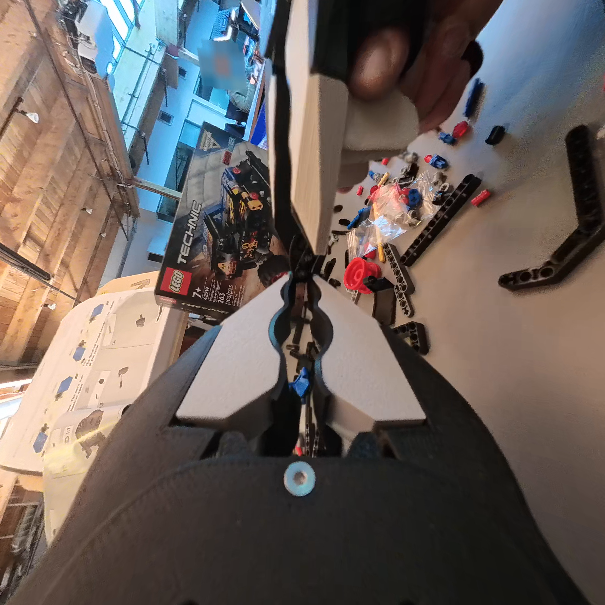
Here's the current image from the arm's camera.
Q1. Looking at this photo, what's the depth of the spot at pixel <35, 364>?
A1. approximately 4.22 m

Q2. Let me check the distance from the spot at pixel <460, 369> to the spot at pixel <35, 364>.
A2. approximately 6.18 m

Q3. Give me the depth of the spot at pixel <549, 225>.
A3. approximately 0.13 m

Q4. The spot at pixel <2, 211> is how far from the spot at pixel <549, 225>?
A4. approximately 5.56 m

Q5. I need the actual distance from the spot at pixel <598, 79> to the spot at pixel <39, 194>, not the on-screen one.
A5. approximately 5.57 m

Q6. From this vantage point, how far off is the spot at pixel <598, 79>?
A6. approximately 0.12 m

Q7. Find the depth of the spot at pixel <2, 211>.
A7. approximately 3.50 m

